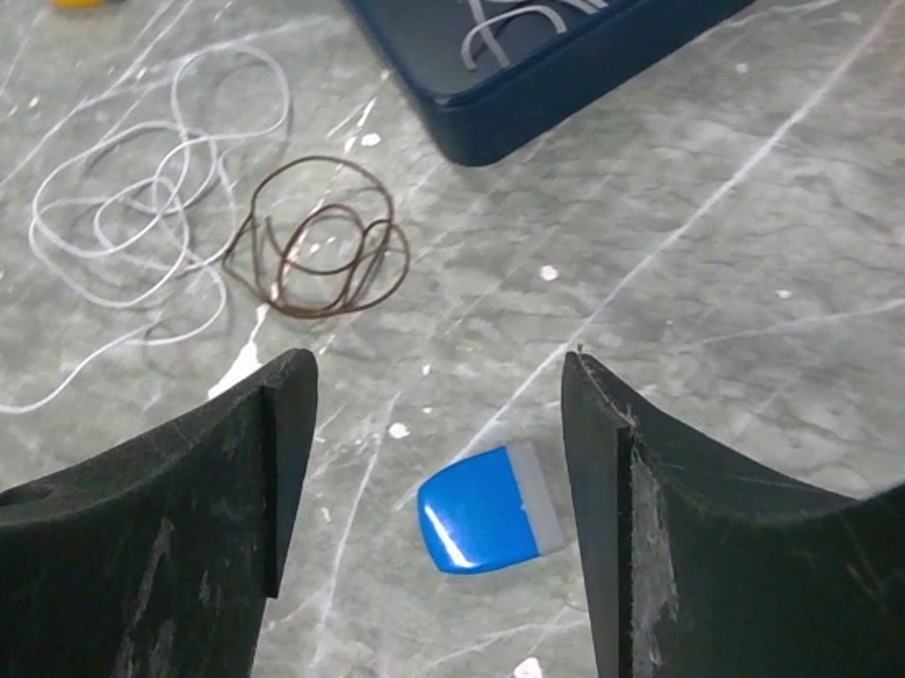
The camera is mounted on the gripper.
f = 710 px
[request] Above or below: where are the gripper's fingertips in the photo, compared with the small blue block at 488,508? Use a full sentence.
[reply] The gripper's fingertips appear above the small blue block at 488,508 in the photo.
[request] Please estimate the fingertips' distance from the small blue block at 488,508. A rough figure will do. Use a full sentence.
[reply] Right now, the small blue block at 488,508 is 14 cm from the gripper tips.
